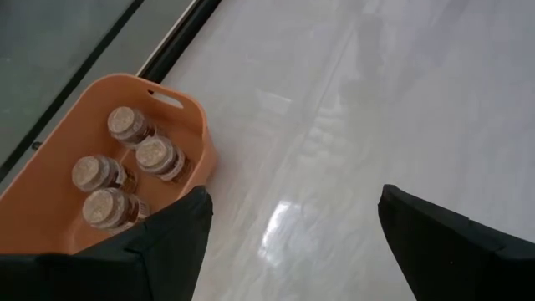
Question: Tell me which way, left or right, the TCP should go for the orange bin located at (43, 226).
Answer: left

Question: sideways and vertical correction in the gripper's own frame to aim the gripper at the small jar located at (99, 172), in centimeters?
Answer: left by 17.7 / down by 5.2

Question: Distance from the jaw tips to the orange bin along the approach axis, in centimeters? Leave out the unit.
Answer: 13.7

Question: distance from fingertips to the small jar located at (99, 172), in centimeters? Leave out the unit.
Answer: 23.3

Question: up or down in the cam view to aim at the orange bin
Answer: down

